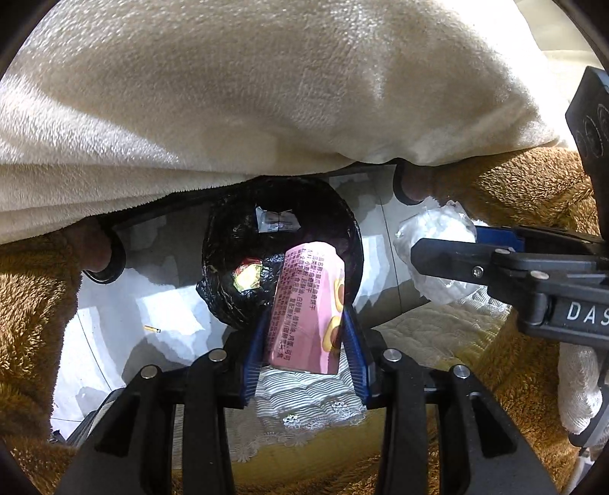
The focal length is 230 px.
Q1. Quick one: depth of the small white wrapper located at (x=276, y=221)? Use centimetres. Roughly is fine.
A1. It's roughly 43 cm from the lens.

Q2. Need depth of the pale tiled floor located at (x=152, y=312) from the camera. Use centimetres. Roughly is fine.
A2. Roughly 40 cm from the viewpoint.

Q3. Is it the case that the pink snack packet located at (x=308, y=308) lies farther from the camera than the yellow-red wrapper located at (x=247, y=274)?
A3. no

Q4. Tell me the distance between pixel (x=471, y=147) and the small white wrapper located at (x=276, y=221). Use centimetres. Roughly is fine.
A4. 34 cm

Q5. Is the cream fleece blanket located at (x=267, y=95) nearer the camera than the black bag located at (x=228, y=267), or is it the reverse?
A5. That's the cream fleece blanket.

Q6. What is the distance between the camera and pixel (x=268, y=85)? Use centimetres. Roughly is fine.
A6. Close to 6 cm.

